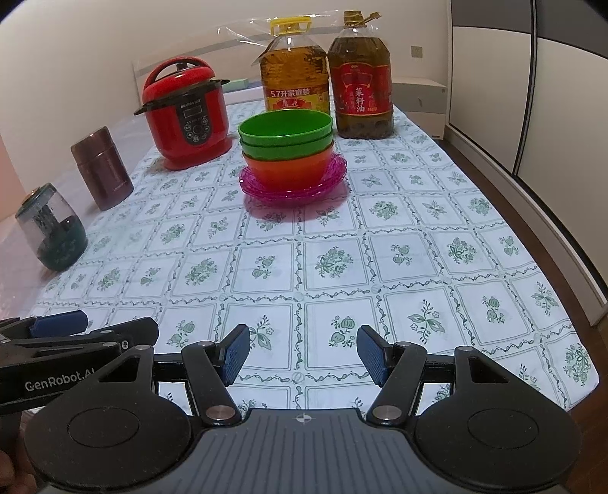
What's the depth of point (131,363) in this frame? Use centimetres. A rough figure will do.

7 cm

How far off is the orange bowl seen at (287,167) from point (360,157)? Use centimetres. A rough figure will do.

25 cm

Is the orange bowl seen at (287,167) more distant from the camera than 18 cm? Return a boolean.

true

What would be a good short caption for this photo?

Gripper facing a kitchenware-topped table

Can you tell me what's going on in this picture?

A black robotic gripper points toward a table with a floral cloth, where stacked bowls, a red electric cooker, two big bottles of oil and a couple of drink containers are set out.

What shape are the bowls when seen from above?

Round

